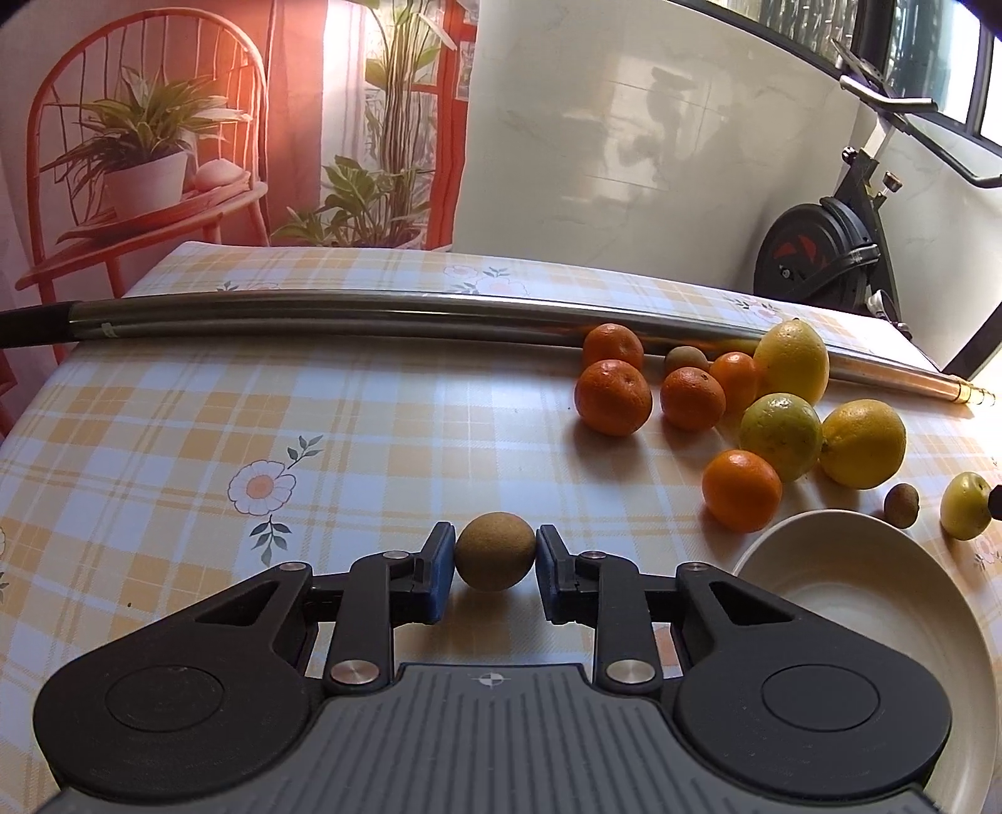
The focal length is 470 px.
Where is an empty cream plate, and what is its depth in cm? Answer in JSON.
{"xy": [877, 602], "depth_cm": 16.1}
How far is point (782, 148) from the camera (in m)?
1.080
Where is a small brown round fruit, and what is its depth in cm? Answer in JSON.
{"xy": [495, 558], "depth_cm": 13.5}
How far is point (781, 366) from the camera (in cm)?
24.8
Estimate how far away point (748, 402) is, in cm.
25.2
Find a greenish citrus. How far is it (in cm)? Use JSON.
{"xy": [781, 436], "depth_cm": 20.2}
